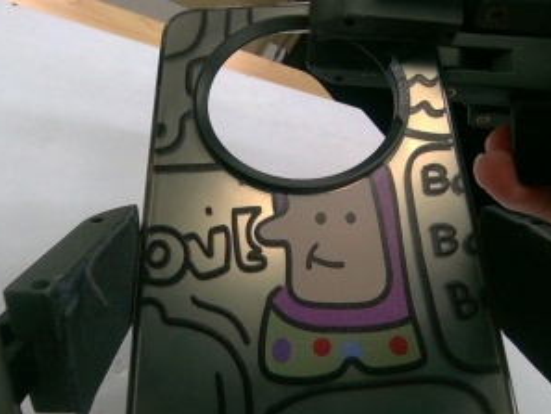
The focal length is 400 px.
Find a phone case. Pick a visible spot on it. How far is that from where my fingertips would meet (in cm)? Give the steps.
Where the fingertips would meet: at (301, 230), depth ≈ 11.2 cm
Phone case: at (318, 340), depth ≈ 8.2 cm
Forward = object depth − fingertip depth = 8.2 − 11.2 = -3.0 cm
Right of the fingertips ≈ 0.1 cm
Down from the fingertips ≈ 2.2 cm
Total distance = √(forward² + right² + down²) = √((-3.0)² + 0.1² + 2.2²) = 3.7 cm
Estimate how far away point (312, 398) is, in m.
0.079
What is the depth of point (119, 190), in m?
0.204
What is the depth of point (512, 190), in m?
0.123
